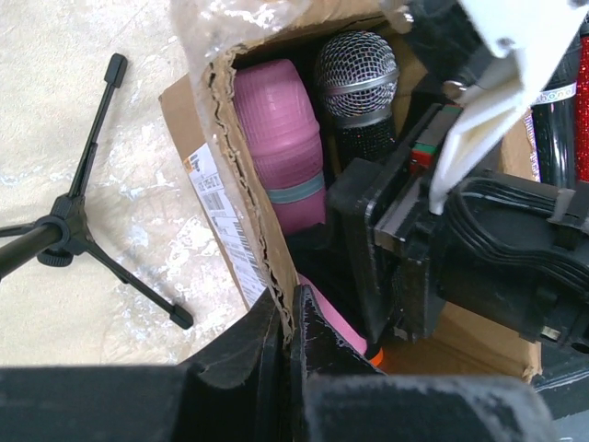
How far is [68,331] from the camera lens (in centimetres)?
33.7

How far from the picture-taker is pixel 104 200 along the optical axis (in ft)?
1.025

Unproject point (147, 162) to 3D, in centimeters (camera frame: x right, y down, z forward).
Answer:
(-11.2, -4.5, 30.8)

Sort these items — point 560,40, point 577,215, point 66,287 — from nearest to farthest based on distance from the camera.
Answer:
1. point 560,40
2. point 577,215
3. point 66,287

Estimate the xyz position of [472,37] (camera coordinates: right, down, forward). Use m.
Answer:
(0.044, -0.045, 0.095)

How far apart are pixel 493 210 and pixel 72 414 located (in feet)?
0.448

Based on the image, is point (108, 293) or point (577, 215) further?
point (108, 293)

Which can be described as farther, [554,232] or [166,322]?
[166,322]

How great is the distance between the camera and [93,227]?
317mm

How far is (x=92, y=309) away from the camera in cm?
33.5

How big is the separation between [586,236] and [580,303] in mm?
21

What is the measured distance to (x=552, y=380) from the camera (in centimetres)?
40.4

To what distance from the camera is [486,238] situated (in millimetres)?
129

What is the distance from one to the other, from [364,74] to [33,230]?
0.222 metres

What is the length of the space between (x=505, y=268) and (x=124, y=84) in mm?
278

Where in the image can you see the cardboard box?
(221, 184)

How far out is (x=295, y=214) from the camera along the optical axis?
0.715 ft

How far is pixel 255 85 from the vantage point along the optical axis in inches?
7.55
